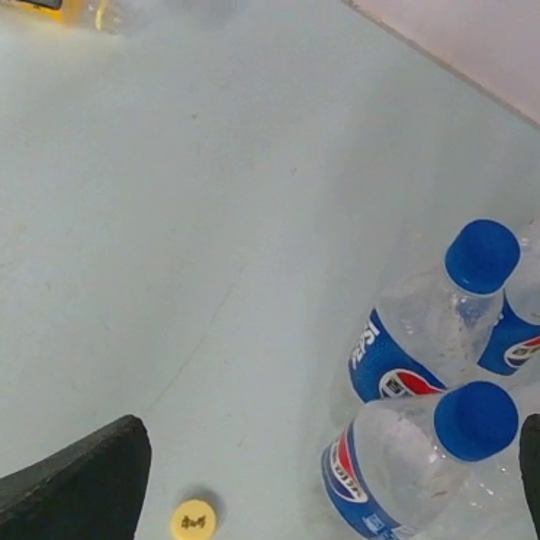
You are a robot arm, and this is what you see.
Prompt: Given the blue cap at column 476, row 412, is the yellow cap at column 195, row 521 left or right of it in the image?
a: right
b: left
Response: b

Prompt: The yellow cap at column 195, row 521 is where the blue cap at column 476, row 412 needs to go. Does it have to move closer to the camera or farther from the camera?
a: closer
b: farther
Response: b

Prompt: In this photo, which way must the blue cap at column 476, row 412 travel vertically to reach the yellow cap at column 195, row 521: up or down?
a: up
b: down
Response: b

